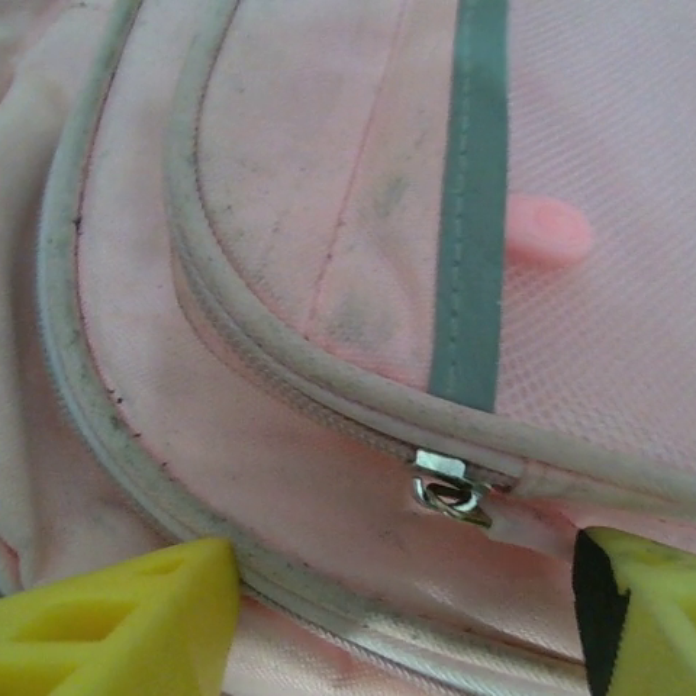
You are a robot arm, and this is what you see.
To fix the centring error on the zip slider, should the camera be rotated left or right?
right
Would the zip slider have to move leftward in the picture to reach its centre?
yes
